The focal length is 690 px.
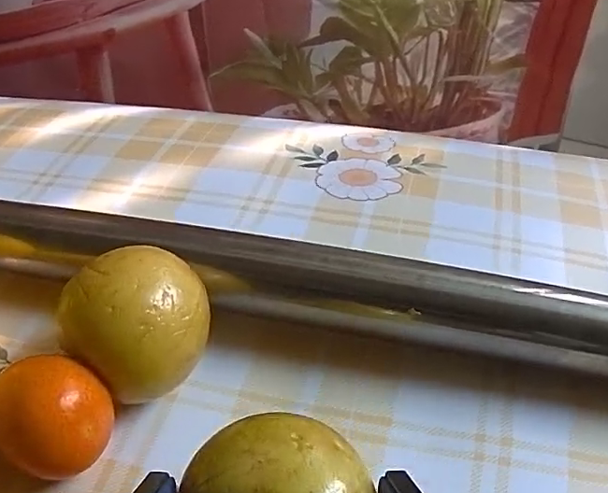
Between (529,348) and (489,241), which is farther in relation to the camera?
(489,241)

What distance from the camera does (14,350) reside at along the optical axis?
22.7 cm

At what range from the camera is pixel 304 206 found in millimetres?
293

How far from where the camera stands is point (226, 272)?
0.224 metres

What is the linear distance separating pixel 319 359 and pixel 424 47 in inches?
23.97

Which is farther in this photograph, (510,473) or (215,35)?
(215,35)

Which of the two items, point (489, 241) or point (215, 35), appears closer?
point (489, 241)

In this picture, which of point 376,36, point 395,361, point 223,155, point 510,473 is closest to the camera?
point 510,473

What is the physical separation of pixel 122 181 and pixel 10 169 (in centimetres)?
6.2

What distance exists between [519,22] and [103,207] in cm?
63.9

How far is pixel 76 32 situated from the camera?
611 millimetres

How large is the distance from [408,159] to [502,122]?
0.575 metres

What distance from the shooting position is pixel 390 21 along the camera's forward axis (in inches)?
28.73

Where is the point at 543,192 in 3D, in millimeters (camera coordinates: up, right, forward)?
(26, 110, 308)

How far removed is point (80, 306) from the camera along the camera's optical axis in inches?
7.49

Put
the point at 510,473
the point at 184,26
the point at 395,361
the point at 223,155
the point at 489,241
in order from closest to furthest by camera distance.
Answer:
the point at 510,473
the point at 395,361
the point at 489,241
the point at 223,155
the point at 184,26

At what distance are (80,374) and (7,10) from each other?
0.509 metres

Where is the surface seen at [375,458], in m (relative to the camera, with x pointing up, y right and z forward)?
(-0.061, 0.021, 0.194)

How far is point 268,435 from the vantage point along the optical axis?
12.2cm

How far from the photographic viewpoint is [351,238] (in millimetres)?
275

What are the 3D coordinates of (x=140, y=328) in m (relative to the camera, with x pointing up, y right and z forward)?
(-0.022, -0.044, 0.187)

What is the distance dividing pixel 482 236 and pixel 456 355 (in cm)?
7.0

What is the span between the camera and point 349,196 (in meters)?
0.300
